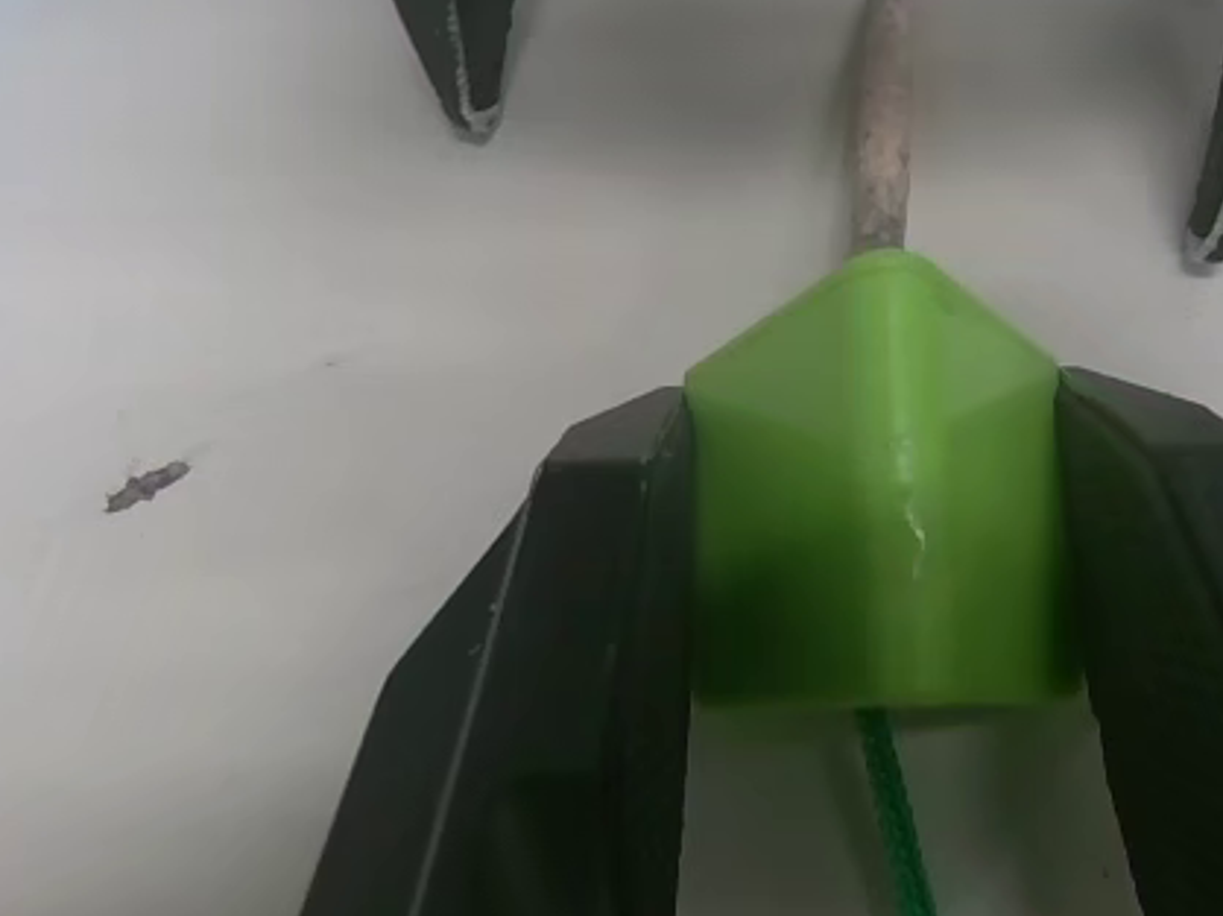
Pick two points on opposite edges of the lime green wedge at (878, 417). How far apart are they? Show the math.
True size ≈ 3.2 cm
Edges: (872, 253), (890, 709)
Size in the image = sqrt((890 - 872)^2 + (709 - 253)^2) = 456 px
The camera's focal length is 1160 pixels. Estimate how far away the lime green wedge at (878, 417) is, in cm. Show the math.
Depth = focal length * true size / size in the image = 1160 * 3.2 / 456 = 8.1 cm
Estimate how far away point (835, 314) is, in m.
0.086
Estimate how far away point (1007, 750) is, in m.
0.091
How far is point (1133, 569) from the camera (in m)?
0.076
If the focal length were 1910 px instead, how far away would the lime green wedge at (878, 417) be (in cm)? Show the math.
Depth = focal length * true size / size in the image = 1910 * 3.2 / 456 = 13.4 cm
